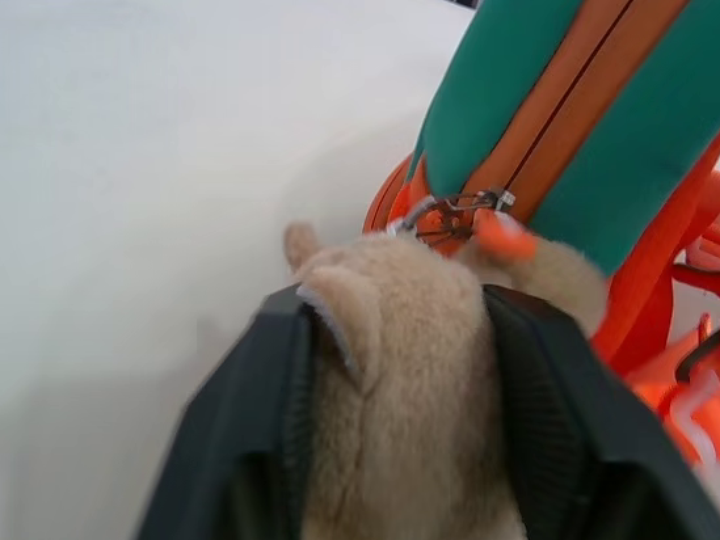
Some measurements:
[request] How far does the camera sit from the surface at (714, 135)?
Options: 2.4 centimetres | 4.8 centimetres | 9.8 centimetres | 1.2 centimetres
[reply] 9.8 centimetres
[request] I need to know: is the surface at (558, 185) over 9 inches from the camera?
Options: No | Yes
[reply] No
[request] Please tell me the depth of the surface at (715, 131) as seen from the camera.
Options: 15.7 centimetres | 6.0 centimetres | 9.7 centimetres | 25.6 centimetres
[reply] 9.7 centimetres
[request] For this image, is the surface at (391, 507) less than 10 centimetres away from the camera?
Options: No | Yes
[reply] Yes
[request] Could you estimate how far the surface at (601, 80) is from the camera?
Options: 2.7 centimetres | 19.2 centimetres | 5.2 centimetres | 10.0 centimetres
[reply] 10.0 centimetres
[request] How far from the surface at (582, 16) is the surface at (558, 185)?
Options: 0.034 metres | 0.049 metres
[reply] 0.034 metres
